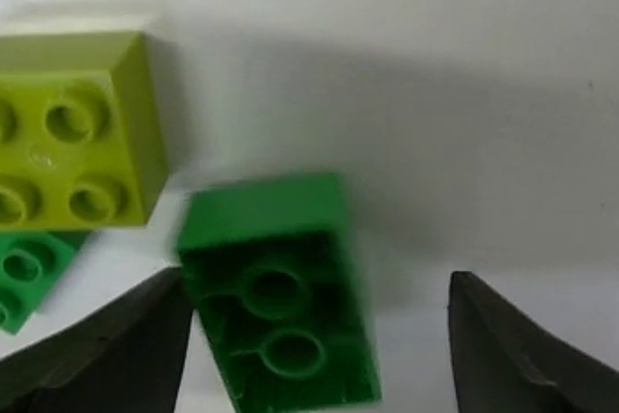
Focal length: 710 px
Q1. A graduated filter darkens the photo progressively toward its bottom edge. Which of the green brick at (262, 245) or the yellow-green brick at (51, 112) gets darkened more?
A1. The green brick.

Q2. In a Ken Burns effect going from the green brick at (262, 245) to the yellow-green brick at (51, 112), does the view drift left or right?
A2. Left.

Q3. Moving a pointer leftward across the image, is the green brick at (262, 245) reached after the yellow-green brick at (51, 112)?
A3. No.

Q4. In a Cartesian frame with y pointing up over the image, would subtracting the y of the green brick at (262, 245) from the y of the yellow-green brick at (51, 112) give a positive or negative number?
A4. Positive.

